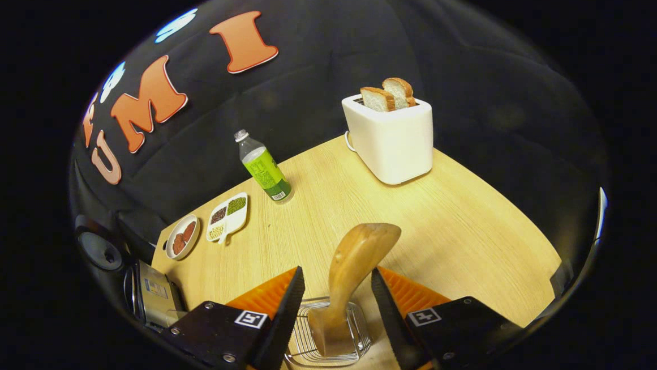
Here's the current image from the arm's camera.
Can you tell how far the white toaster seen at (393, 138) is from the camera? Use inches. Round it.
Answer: 10 in
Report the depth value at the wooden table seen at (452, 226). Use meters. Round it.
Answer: 0.22 m
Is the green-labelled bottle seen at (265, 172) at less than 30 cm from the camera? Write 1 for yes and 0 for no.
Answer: 0
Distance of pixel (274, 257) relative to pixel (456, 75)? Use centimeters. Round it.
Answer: 77 cm
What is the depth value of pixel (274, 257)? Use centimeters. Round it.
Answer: 30 cm
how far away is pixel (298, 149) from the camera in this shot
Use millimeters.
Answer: 614 mm
